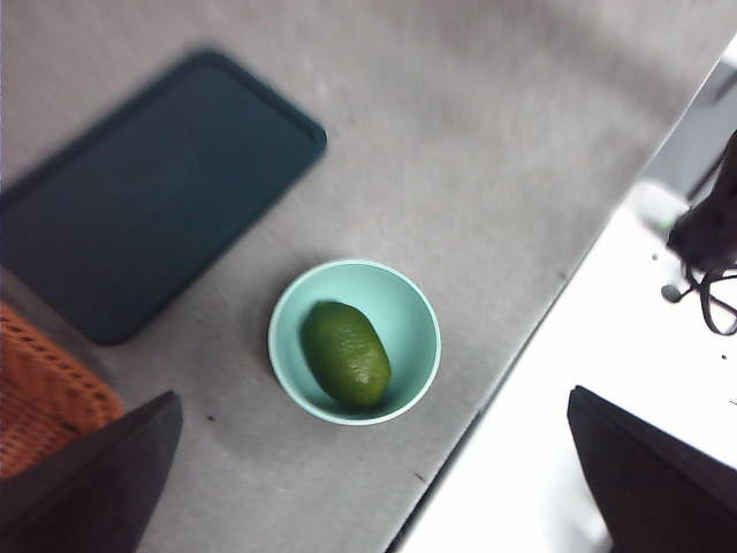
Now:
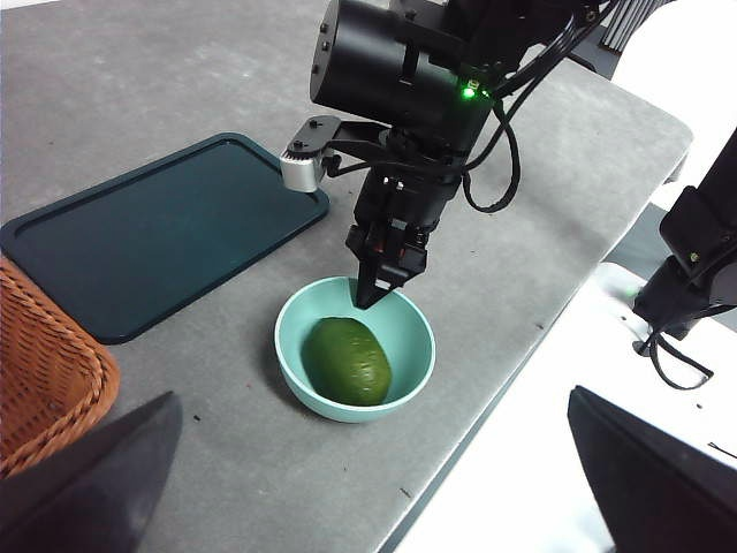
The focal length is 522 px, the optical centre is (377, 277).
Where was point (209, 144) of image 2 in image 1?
[183, 71]
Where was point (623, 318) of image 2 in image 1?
[655, 257]
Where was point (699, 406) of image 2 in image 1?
[724, 357]
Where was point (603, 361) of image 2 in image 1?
[629, 311]
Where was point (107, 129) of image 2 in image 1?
[62, 62]
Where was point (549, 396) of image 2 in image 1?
[568, 359]
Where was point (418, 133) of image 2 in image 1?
moved
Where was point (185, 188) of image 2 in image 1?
[162, 137]
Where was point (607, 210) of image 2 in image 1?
[651, 108]
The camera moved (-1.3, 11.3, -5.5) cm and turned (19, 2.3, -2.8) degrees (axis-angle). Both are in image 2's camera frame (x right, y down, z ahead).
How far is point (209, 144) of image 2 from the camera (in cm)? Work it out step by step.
Same point in image 1: (183, 71)
Lens distortion: small
With the camera's turn undone = (183, 71) rotated by (-19, -2.3, 2.8) degrees = (179, 243)
Shift in y = 243 - 144 = 99 px
Pixels from centre = 243 - 277 = -34 px
Depth = (focal length × move down - pixels from centre × move ahead) / shift = (522 × 11.3 - (-34) × (-5.5)) / 99 = (5898.6 - 187) / 99 = 5711.6 / 99 = 57.7 cm
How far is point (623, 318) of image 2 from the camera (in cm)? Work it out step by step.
Same point in image 1: (655, 257)
Lens distortion: small
With the camera's turn undone = (655, 257) rotated by (-19, -2.3, 2.8) degrees = (637, 447)
Shift in y = 447 - 318 = 129 px
Pixels from centre = 447 - 277 = 170 px
Depth = (focal length × move down - pixels from centre × move ahead) / shift = (522 × 11.3 - 170 × (-5.5)) / 129 = (5898.6 - (-935)) / 129 = 6833.6 / 129 = 53.0 cm
